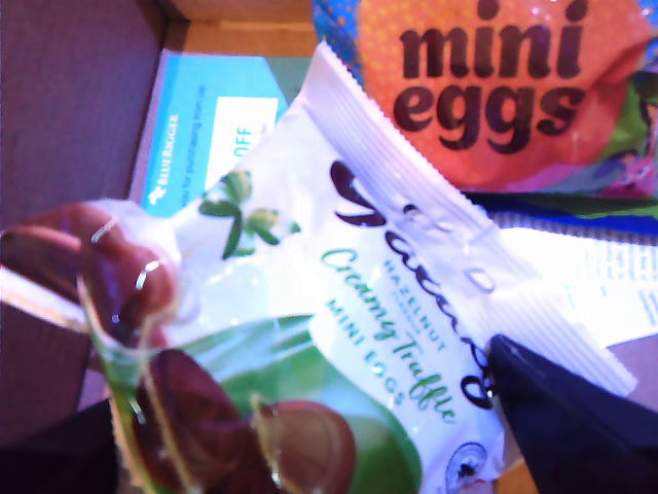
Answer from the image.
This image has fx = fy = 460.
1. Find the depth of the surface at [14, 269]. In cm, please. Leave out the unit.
8.1
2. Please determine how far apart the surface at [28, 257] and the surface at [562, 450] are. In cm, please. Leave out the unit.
11.0
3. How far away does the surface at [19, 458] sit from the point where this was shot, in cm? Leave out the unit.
6.4
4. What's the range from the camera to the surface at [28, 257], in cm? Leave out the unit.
8.2
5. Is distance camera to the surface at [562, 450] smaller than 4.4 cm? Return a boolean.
false
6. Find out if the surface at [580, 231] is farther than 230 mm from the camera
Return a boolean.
false
